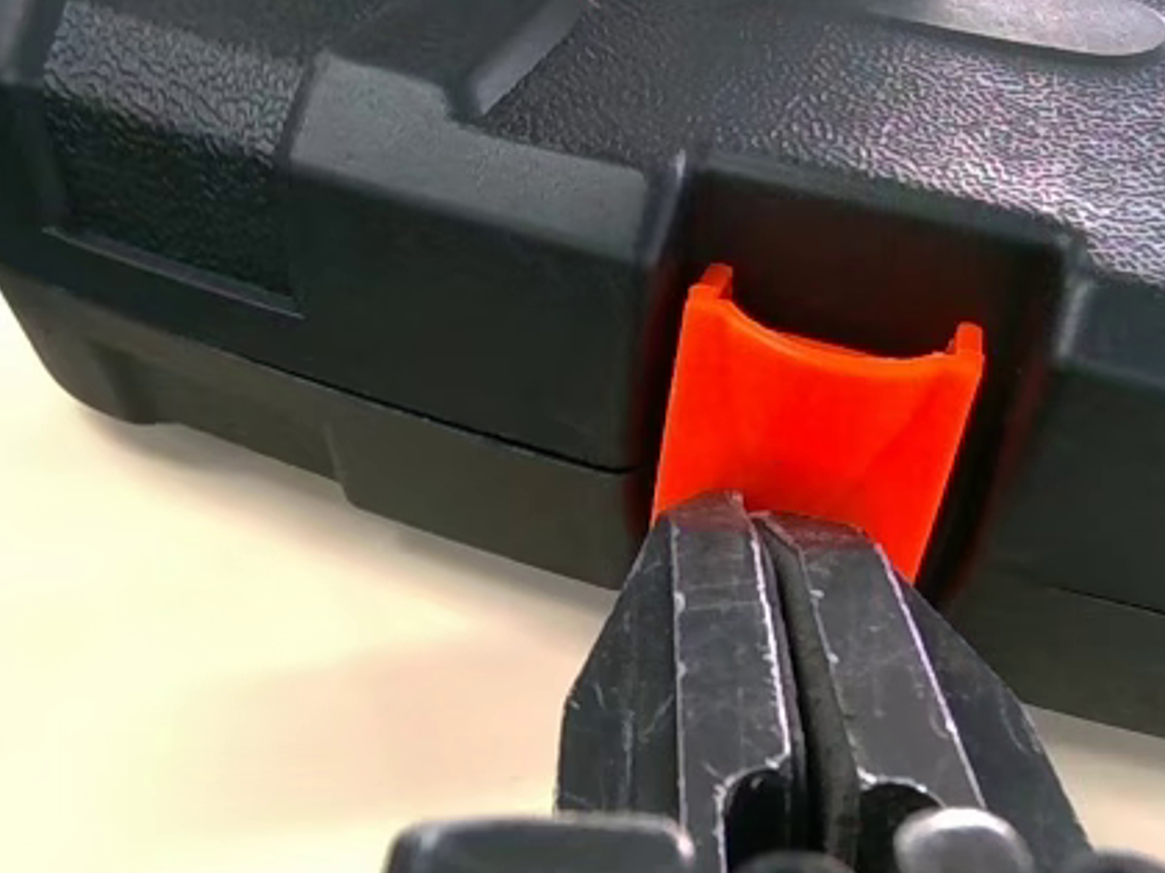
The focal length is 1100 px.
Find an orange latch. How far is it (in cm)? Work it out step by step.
Pixel: (814, 428)
Opposite edges: (672, 388), (956, 454)
Size in pixels = sqrt((956 - 672)^2 + (454 - 388)^2) = 292 px
Physical size ≈ 2.8 cm
Depth = focal length * physical size / size in pixels = 1100 * 2.8 / 292 = 10.5 cm
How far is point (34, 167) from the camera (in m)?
0.120
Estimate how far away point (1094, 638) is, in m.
0.117
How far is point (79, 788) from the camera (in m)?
0.122
